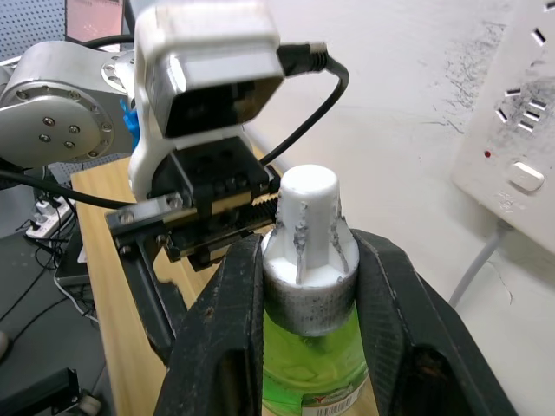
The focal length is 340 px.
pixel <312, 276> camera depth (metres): 0.080
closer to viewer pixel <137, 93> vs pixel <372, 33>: pixel <137, 93>
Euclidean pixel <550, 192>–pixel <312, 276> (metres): 0.186
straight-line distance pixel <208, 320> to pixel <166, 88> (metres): 0.069
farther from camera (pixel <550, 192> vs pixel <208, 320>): pixel <550, 192>
